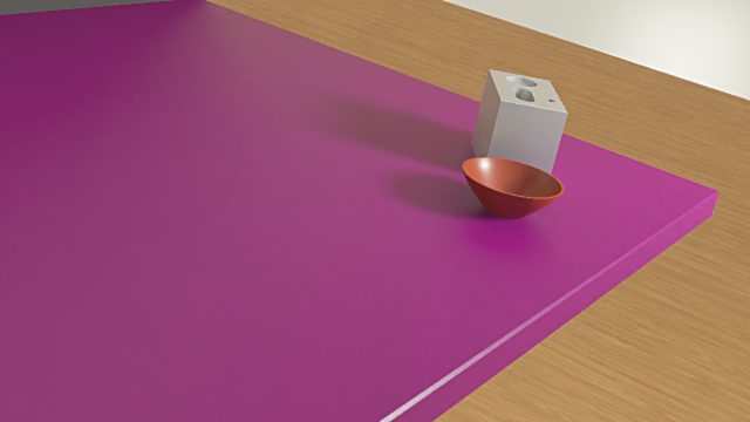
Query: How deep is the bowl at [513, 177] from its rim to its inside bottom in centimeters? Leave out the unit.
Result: 2.6
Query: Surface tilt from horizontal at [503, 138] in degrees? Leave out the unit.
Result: 90
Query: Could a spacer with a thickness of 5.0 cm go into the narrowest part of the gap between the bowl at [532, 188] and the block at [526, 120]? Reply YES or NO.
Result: NO
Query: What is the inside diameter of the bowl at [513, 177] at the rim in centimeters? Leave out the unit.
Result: 8.2
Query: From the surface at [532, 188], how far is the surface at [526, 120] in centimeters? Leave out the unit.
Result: 6.5
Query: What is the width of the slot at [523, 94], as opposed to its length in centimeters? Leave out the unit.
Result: 1.8
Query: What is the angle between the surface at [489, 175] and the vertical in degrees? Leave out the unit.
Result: 40
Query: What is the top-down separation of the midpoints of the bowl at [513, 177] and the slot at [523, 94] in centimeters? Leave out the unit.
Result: 10.0
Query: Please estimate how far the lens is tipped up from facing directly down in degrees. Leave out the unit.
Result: 67
